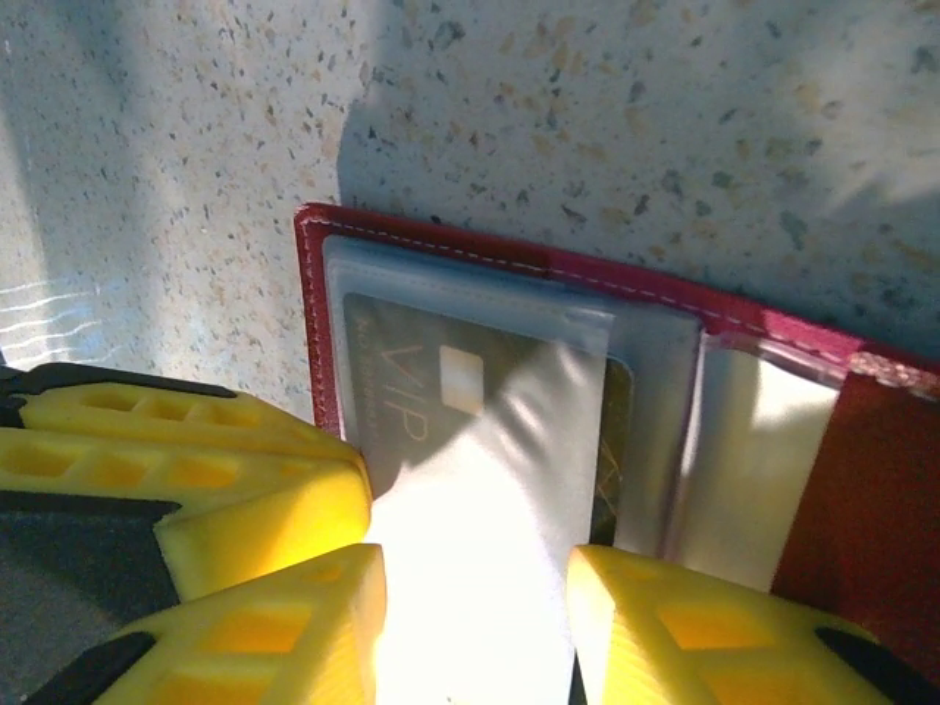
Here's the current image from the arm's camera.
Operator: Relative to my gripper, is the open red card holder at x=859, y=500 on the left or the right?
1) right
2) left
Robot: 1)
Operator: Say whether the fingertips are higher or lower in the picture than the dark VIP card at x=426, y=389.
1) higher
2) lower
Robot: 2)
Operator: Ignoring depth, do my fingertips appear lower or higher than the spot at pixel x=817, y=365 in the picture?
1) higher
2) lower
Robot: 2)
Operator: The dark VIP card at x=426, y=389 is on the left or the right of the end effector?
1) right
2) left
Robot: 2)
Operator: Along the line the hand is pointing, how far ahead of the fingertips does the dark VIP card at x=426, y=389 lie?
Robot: 3.0 centimetres.
